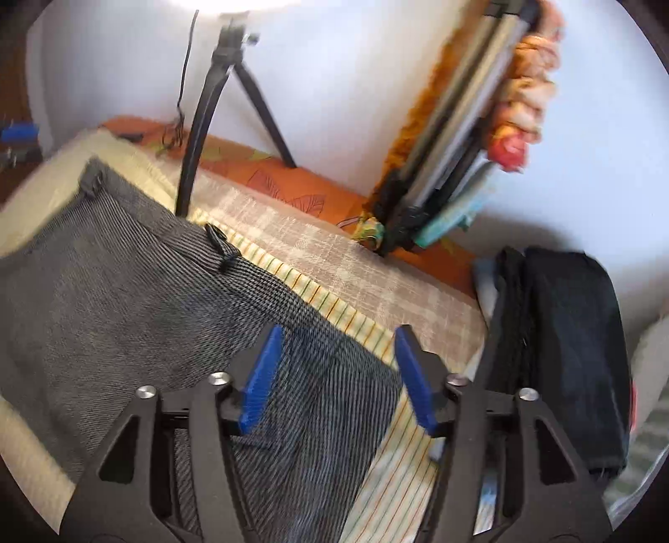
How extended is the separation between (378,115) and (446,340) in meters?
0.222

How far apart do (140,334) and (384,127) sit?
275 mm

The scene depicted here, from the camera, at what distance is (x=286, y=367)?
0.498ft

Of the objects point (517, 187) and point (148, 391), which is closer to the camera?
point (148, 391)

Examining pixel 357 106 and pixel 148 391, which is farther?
pixel 357 106

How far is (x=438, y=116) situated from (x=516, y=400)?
0.170 m

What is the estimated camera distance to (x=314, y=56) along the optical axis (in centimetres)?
19.3

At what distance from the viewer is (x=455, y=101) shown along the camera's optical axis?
13.5 cm

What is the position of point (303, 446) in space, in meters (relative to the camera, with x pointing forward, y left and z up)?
(0.129, 0.018, -0.111)

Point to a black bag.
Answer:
[565,355]

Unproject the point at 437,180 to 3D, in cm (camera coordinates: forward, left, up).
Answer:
(17.5, -7.7, 6.2)

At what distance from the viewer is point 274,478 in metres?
0.114

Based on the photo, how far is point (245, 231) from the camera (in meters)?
0.231

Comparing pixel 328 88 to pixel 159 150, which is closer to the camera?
pixel 328 88

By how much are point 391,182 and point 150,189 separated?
0.841 feet

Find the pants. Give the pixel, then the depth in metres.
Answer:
(146, 313), 0.146 metres

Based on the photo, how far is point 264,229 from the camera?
0.778ft

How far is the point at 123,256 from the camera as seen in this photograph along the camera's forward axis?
0.164 meters

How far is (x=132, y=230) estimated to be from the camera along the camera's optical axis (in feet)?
0.576
